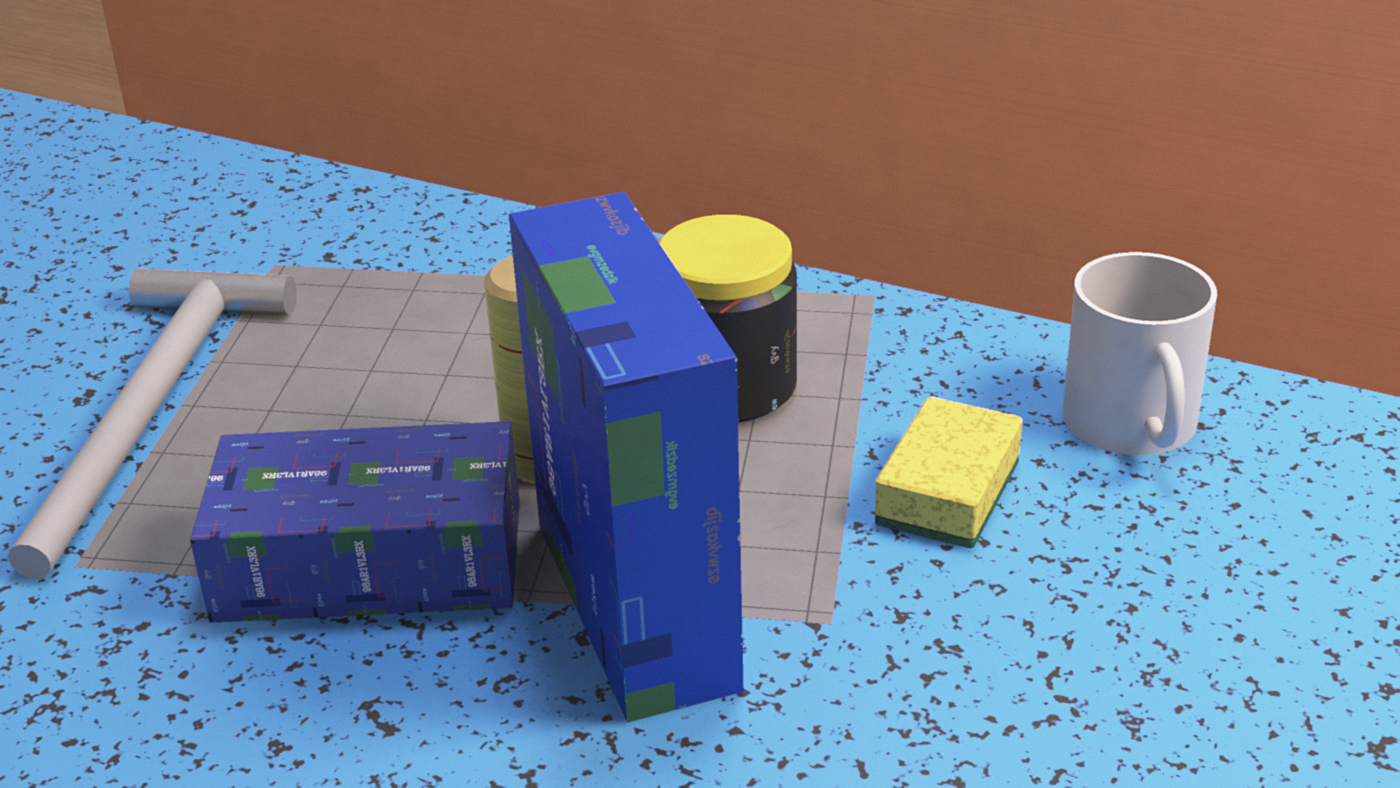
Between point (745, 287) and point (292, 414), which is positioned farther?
point (292, 414)

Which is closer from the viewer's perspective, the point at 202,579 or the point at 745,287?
the point at 202,579

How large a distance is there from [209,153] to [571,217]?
63.3 centimetres

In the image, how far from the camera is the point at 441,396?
1.18m

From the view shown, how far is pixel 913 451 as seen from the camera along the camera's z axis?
1.06 metres

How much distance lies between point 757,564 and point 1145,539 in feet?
0.72

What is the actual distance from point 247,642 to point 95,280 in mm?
431

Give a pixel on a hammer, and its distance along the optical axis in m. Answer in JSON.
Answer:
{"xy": [143, 394], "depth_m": 1.154}

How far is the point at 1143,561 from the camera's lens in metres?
1.03

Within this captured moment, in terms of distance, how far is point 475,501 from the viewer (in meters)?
0.99

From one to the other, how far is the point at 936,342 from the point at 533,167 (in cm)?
63.4

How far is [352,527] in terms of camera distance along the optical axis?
3.210 feet

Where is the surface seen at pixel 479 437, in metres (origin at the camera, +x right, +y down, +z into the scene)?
(-0.124, 0.024, 1.043)

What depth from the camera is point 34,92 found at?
3.47 m

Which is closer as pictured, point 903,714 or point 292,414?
point 903,714

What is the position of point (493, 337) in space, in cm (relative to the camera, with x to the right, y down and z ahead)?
(-11.8, -3.2, 105.4)

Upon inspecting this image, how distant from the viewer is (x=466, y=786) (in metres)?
0.90

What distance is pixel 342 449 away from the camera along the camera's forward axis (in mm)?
1037
